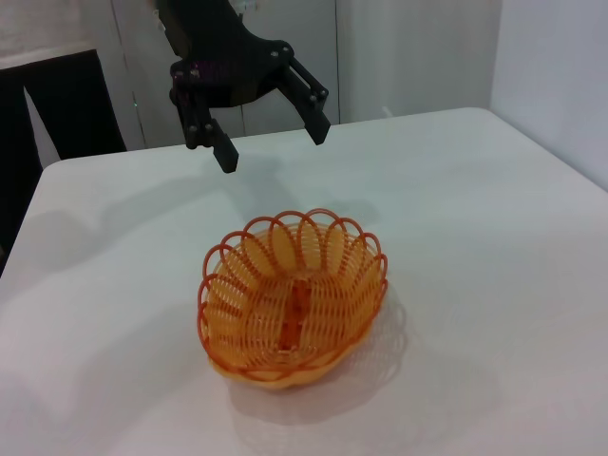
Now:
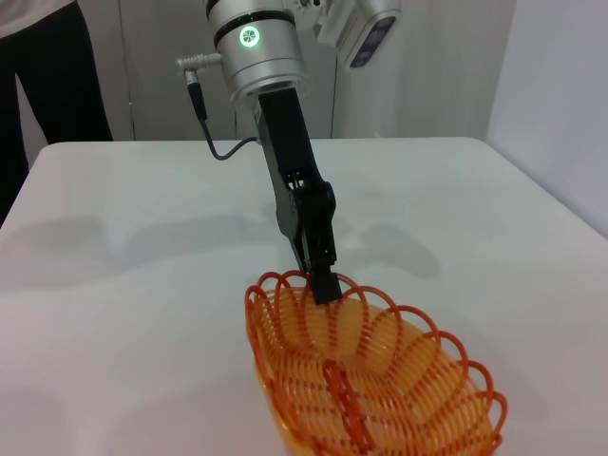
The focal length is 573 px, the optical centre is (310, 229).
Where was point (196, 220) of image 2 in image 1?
[201, 223]
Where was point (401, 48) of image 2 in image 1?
[398, 21]
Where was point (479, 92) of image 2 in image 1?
[479, 60]
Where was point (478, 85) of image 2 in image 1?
[477, 53]
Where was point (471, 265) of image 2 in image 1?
[480, 242]
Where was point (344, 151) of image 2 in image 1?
[346, 135]
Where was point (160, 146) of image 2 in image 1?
[162, 150]
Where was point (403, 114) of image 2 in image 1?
[406, 88]
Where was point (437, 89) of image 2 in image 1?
[437, 60]
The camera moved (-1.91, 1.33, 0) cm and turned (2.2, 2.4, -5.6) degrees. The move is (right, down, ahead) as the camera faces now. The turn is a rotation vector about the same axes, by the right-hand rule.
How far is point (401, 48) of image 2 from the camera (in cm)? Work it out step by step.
In image 1: (398, 21)
Lens distortion: small
With the camera's turn undone = (398, 21) rotated by (-2.2, -2.4, 5.6) degrees = (391, 55)
Disparity in x = 391 - 401 = -10 px
Pixels from centre = 391 - 310 = 81 px
Depth = (focal length · move right - pixels from centre · move ahead) / disparity = (573 · (-1.91) - 81 · 0) / (-10) = (-1094.43 - 0) / (-10) = -1094.43 / (-10) = 109.4 cm
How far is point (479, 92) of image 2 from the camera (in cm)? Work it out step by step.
In image 1: (479, 60)
Lens distortion: small
With the camera's turn undone = (479, 60) rotated by (-2.2, -2.4, 5.6) degrees = (466, 101)
Disparity in x = 466 - 479 = -13 px
Pixels from centre = 466 - 310 = 156 px
Depth = (focal length · move right - pixels from centre · move ahead) / disparity = (573 · (-1.91) - 156 · 0) / (-13) = (-1094.43 - 0) / (-13) = -1094.43 / (-13) = 84.2 cm
